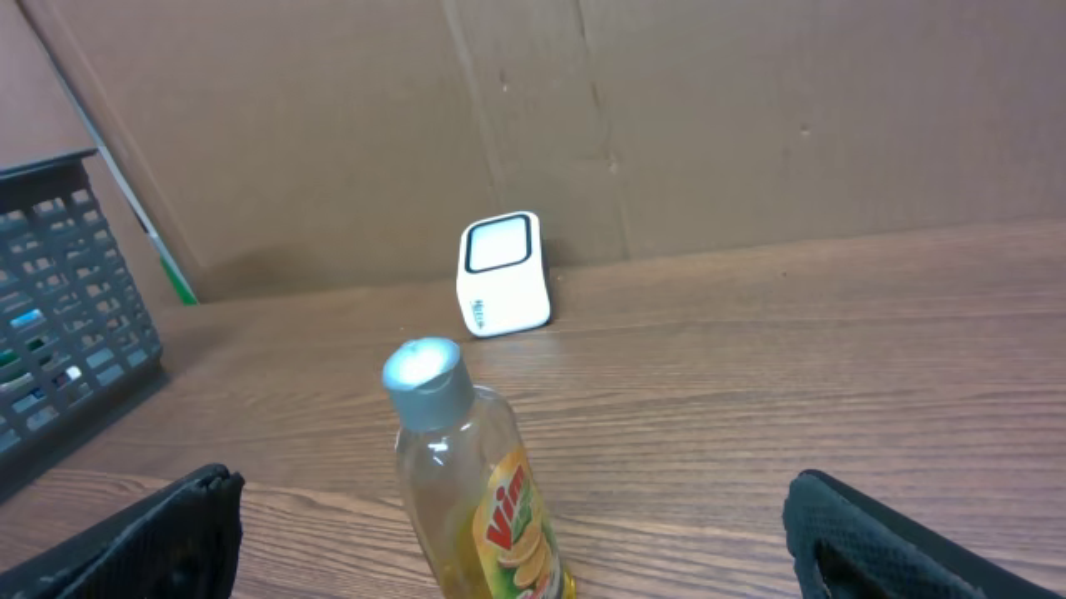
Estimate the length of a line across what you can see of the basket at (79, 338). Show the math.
Real size ≈ 31.4 cm
Opposite edges: (80, 152), (80, 440)
Size in the image = 440 - 152 = 288 px
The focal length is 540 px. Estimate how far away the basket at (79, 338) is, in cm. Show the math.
Depth = focal length * real size / size in the image = 540 * 31.4 / 288 = 58.9 cm
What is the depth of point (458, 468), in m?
0.188
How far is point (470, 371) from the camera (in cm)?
50.6
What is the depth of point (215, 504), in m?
0.087
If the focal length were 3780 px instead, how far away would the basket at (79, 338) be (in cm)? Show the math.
Depth = focal length * real size / size in the image = 3780 * 31.4 / 288 = 412.1 cm
